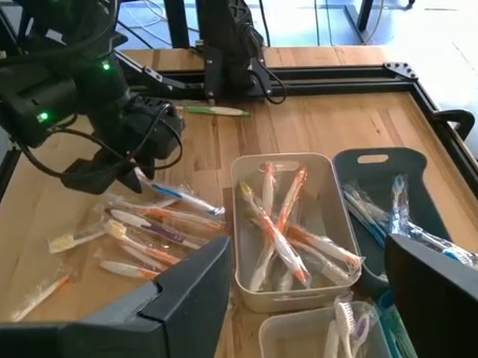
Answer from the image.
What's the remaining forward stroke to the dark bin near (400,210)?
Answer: 32 cm
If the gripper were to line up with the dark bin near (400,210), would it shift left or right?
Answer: Right
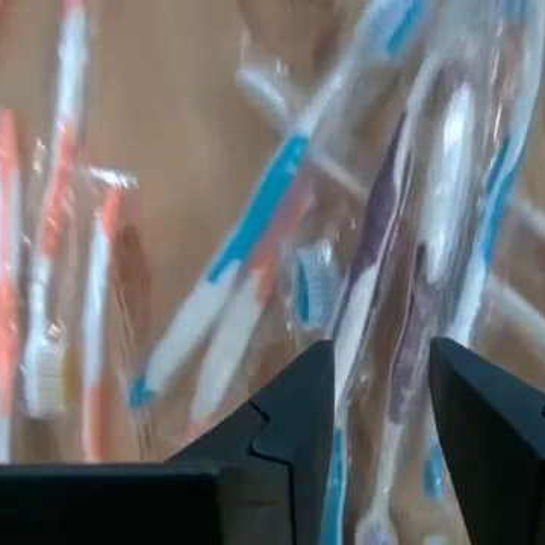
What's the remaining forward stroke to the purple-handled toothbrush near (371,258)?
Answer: 5 cm
